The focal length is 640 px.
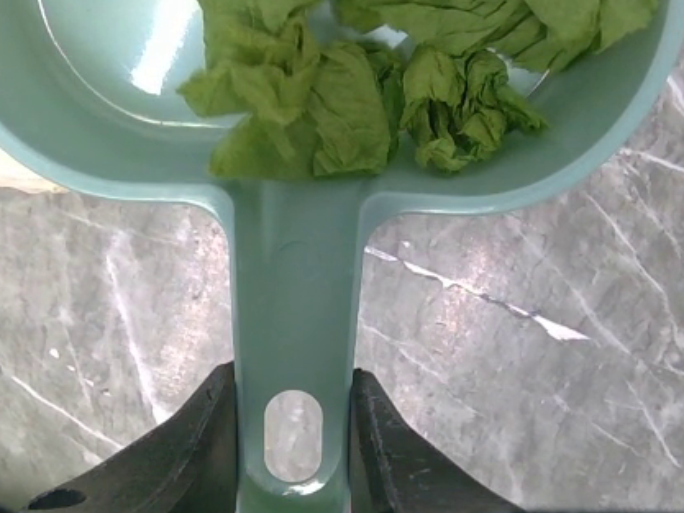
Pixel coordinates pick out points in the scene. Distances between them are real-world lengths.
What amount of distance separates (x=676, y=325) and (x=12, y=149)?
27.1 cm

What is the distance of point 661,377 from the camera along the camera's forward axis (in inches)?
11.39

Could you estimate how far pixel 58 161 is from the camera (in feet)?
0.399

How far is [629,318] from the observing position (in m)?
0.284

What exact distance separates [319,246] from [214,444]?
47 millimetres

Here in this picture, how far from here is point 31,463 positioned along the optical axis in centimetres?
30.3

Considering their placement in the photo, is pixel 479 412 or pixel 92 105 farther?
pixel 479 412

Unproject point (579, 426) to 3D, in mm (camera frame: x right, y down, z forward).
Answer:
(111, 80, 295)

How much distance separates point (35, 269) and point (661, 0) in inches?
10.16

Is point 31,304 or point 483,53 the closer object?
point 483,53

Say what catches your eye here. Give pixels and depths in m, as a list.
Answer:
- dustpan [51,43]: 0.143 m
- scraps [363,43]: 0.133 m

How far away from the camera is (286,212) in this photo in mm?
129

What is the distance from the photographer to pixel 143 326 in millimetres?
287

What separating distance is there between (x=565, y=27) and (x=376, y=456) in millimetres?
87

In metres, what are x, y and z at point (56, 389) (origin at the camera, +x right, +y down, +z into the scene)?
(-0.134, 0.063, 0.294)

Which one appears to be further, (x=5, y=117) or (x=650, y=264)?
(x=650, y=264)

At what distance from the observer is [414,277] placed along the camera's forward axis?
0.280 metres

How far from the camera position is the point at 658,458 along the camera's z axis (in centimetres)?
29.8
